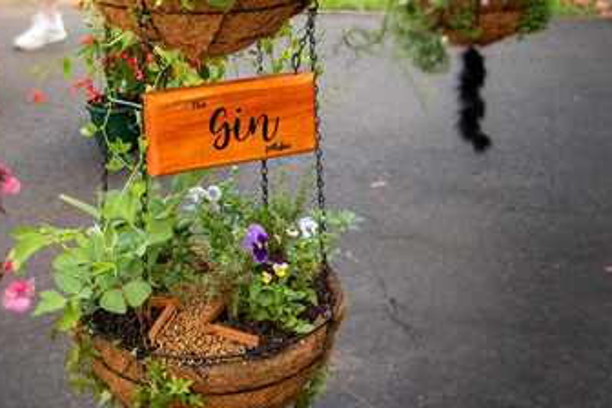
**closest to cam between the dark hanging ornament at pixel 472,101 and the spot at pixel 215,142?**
The spot at pixel 215,142.

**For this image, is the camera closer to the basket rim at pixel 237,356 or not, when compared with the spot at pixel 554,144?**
Yep.

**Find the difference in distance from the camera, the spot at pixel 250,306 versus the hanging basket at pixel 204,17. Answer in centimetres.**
Roughly 24 centimetres.

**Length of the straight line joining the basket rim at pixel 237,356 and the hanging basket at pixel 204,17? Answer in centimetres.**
Roughly 47 centimetres.

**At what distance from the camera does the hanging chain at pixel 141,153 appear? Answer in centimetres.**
Roughly 173 centimetres.

